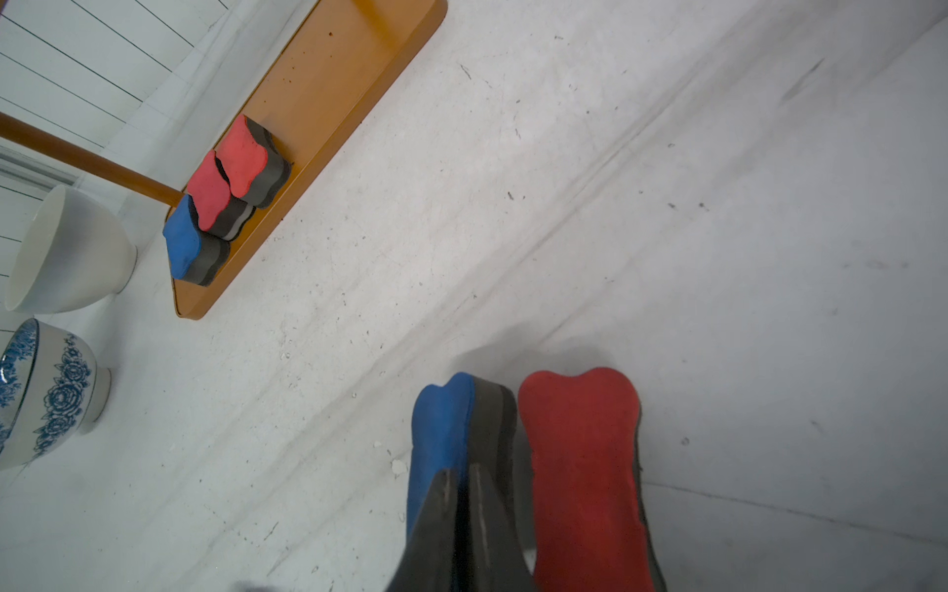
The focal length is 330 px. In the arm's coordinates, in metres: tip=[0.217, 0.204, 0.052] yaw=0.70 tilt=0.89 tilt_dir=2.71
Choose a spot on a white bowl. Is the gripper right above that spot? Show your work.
White bowl: pixel (74, 264)
Where the gripper would land: (463, 485)
Gap right in the picture ≈ -0.394 m
Gap up in the picture ≈ 0.138 m
Picture right, in the arm's axes = (cos(yaw), sin(yaw)) = (cos(0.70), sin(0.70)) = (0.765, 0.644)
Picture up, in the arm's axes = (-sin(yaw), cos(yaw)) = (-0.644, 0.765)
Move = gap right × picture right + gap up × picture up = -0.394 × (0.765, 0.644) + 0.138 × (-0.644, 0.765) = (-0.390, -0.148) m
New position = tip + move = (0.217, 0.204) + (-0.390, -0.148) = (-0.173, 0.056) m
Length of the move = √((-0.390)² + (-0.148)²) = 0.417 m
Lined up (within 0.02 m)? 0.417 ≥ 0.02, so no
